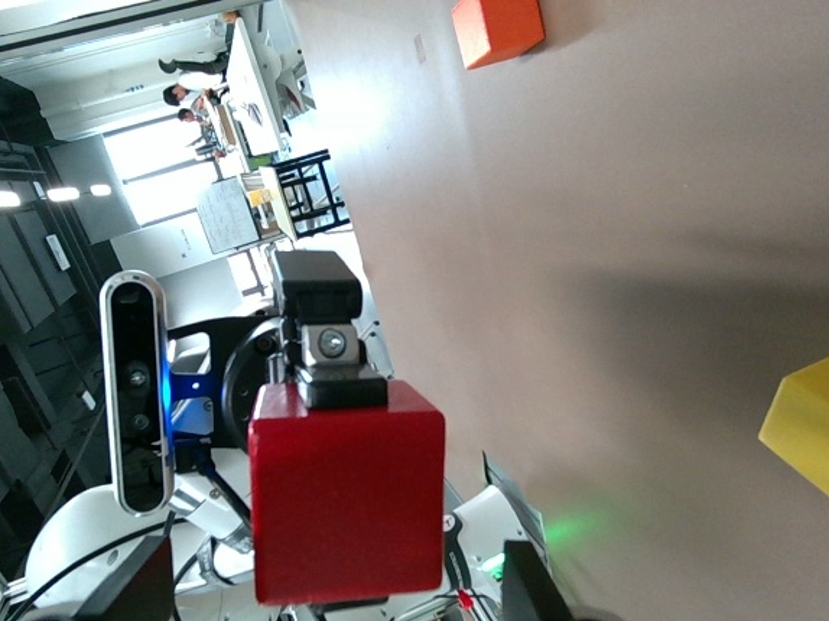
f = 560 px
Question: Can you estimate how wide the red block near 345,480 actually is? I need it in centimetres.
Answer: My estimate is 5.6 centimetres.

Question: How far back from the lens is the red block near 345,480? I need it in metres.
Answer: I'd say 0.165 metres.

